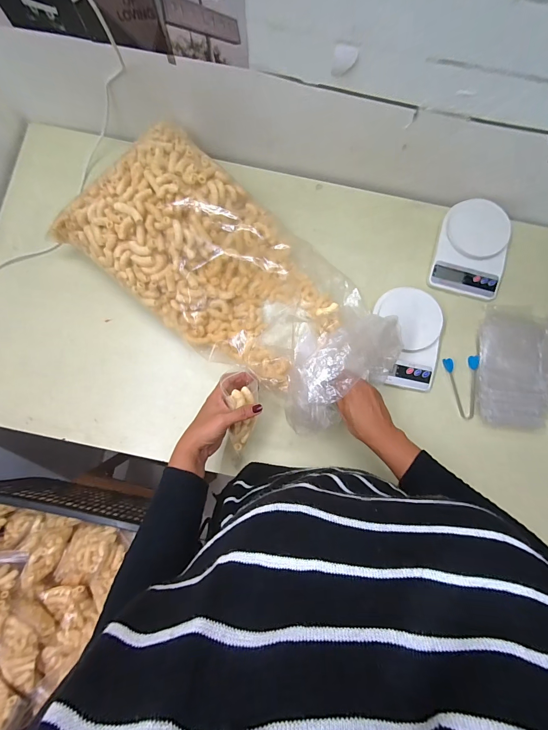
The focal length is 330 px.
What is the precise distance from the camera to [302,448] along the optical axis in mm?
593

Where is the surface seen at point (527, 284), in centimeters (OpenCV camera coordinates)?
(49.2, -15.6, 63.7)

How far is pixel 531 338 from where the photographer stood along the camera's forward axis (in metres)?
0.59

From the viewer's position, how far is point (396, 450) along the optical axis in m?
0.45

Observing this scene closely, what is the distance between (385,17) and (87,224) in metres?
0.49

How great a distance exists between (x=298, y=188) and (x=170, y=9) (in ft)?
1.04

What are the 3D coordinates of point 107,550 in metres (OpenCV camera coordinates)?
(-0.283, 0.316, 0.558)

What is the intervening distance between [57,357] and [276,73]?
1.938 ft

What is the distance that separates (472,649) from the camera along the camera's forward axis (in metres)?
0.17

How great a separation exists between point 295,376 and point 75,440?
1.394 ft

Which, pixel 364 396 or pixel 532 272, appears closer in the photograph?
pixel 364 396

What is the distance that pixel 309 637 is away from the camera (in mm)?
175

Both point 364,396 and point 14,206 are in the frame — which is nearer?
point 364,396

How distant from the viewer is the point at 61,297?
2.068ft

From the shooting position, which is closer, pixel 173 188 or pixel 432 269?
pixel 173 188

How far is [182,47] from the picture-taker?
0.46 m

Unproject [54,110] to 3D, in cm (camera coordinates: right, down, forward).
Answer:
(-42.9, -49.8, 64.1)

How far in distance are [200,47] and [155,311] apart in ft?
1.24

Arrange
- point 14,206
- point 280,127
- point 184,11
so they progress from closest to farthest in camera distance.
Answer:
point 184,11, point 280,127, point 14,206

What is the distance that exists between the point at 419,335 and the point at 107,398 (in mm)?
586

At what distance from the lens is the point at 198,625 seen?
17.9 cm

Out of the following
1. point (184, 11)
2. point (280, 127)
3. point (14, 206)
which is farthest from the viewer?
point (14, 206)

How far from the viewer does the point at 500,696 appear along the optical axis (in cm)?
15.4
